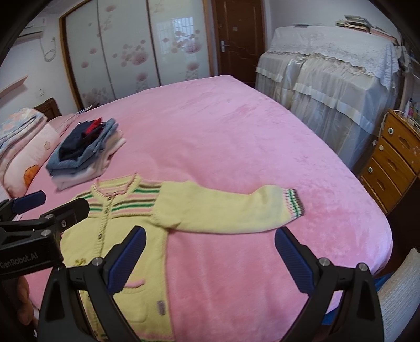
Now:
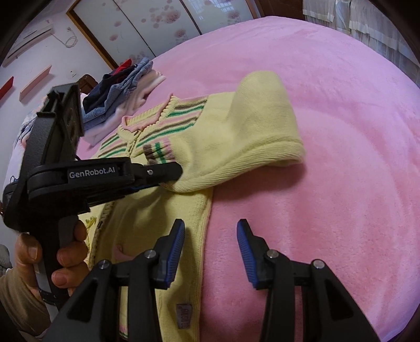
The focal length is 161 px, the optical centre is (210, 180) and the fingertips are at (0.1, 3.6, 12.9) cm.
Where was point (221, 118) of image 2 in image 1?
[171, 202]
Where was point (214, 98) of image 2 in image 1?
[166, 185]
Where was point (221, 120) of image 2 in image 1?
[170, 204]
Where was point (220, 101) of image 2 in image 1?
[170, 188]
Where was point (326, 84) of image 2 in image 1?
[239, 178]
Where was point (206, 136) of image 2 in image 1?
[162, 216]
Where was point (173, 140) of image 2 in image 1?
[141, 215]
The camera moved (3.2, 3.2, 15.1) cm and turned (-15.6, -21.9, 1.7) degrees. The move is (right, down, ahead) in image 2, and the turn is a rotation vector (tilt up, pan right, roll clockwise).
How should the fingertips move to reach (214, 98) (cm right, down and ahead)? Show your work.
Same point in image 1: (166, 185)
Lens distortion: too large to triangulate
Depth by eye: about 21.4 cm
Right of the camera: about 0.6 cm
Down from the camera: about -12.0 cm
From the fingertips = (right, down, depth) - fingertips = (0.6, -12.0, 21.4) - (0.1, 3.6, 12.9) = (0.5, -15.6, 8.5) cm
Between the fingers? no
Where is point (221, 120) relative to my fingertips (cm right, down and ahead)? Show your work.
Same point in image 1: (170, 204)
Lens distortion: too large to triangulate
Depth by eye: about 17.8 cm
Right of the camera: about 1.2 cm
Down from the camera: about -7.0 cm
From the fingertips = (right, down, depth) - fingertips = (1.2, -7.0, 17.8) - (0.1, 3.6, 12.9) = (1.1, -10.6, 4.9) cm
Between the fingers? no
